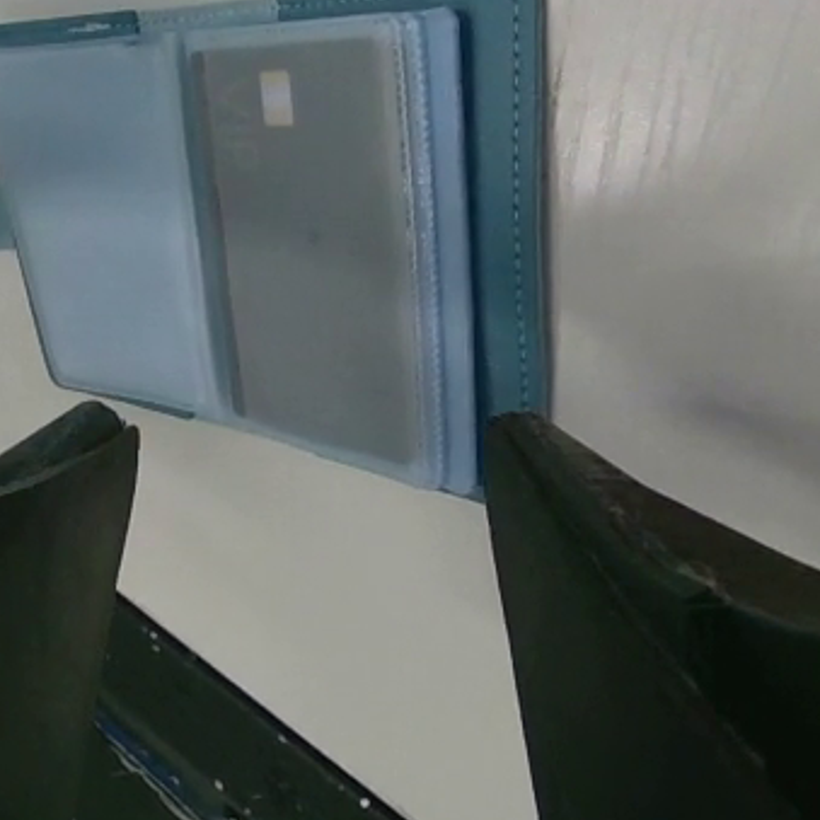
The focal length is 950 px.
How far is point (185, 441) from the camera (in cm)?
26.3
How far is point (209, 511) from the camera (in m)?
0.265
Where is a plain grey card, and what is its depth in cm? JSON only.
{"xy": [298, 110], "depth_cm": 18.9}
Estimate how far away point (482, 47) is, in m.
0.166
